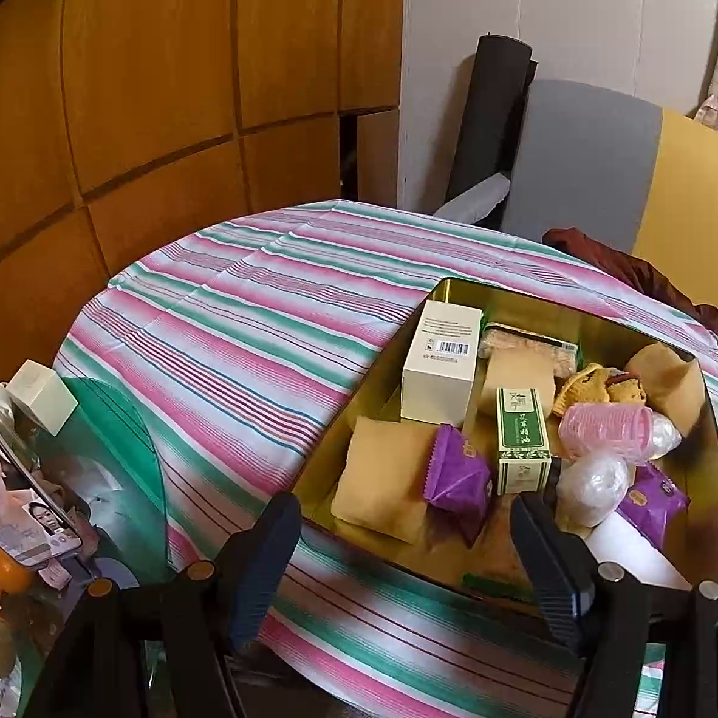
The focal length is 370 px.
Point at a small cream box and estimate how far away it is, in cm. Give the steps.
Position in the image: (438, 369)
Opposite edges: (407, 357), (474, 369)
Size in pixels = sqrt((474 - 407)^2 + (369 - 357)^2) = 68 px
Real size: about 4.8 cm
Depth = focal length * real size / size in pixels = 370 * 4.8 / 68 = 26.1 cm
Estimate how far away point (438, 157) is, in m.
1.185
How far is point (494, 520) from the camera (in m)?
0.209
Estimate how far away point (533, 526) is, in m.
0.092
